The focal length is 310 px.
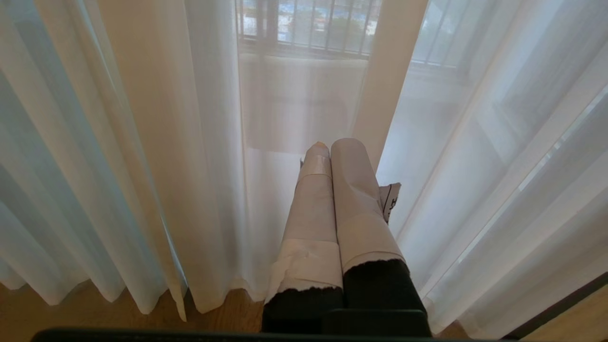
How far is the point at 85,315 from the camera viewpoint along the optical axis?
100.4 centimetres

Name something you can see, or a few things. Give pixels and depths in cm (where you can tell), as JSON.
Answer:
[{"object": "dark strip", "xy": [560, 304]}, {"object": "wooden floor", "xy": [94, 308], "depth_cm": 102.2}]

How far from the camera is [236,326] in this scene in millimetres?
1015

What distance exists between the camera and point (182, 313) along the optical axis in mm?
990
